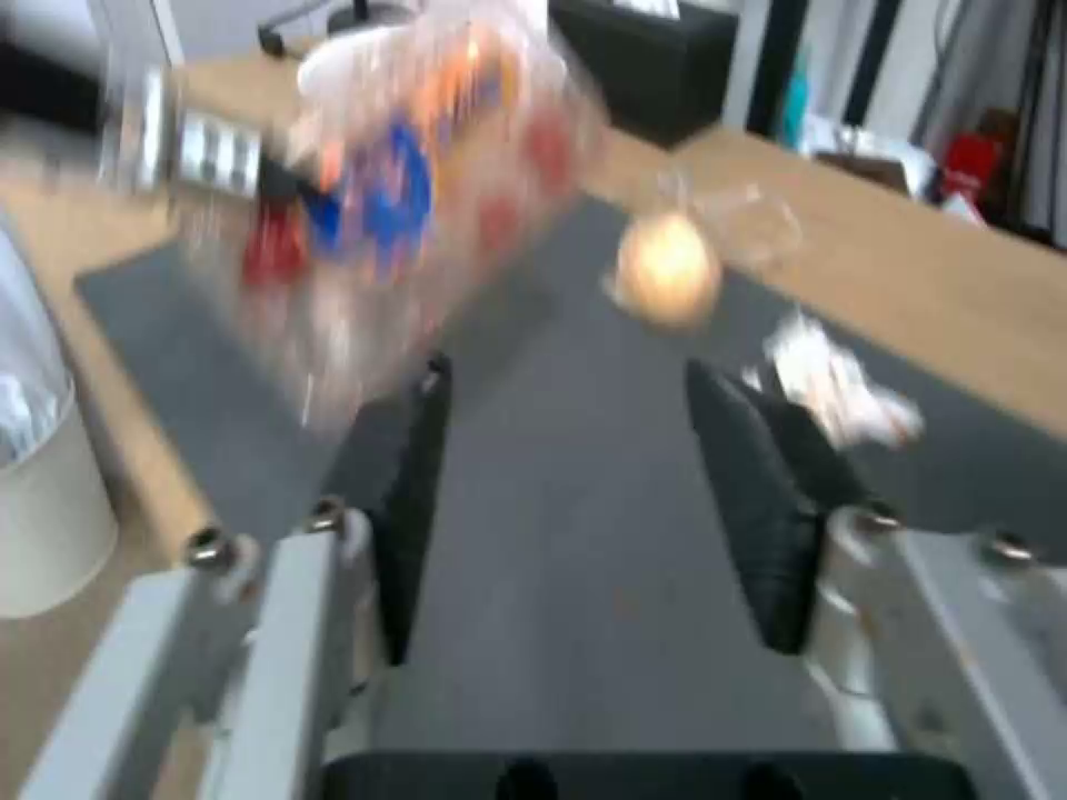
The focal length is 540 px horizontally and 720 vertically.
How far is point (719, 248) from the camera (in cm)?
48.2
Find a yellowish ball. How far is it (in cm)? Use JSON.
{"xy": [668, 279], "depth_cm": 38.8}
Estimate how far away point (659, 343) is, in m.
0.396
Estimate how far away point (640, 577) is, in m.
0.283
